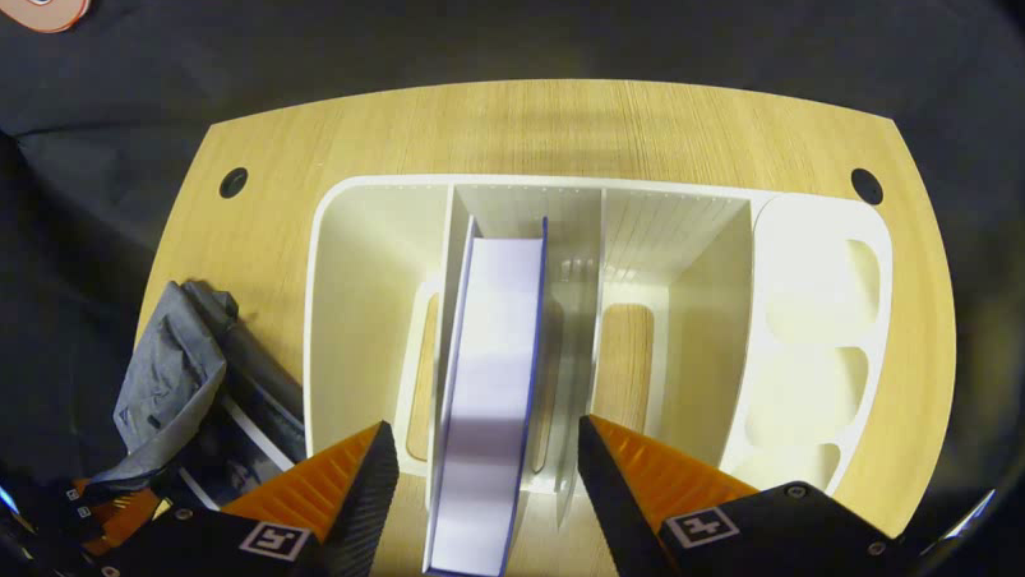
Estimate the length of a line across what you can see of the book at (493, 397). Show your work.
True size ≈ 3.2 cm
Edge pixels: (442, 389), (537, 404)
Apparent size = sqrt((537 - 442)^2 + (404 - 389)^2) = 96 px
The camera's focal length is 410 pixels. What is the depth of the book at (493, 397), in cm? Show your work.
Depth = focal length * true size / apparent size = 410 * 3.2 / 96 = 13.7 cm
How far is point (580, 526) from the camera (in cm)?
28.1
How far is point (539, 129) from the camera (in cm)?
43.6
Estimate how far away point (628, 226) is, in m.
0.232
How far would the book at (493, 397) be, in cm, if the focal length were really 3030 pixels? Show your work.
Depth = focal length * true size / apparent size = 3030 * 3.2 / 96 = 101.0 cm
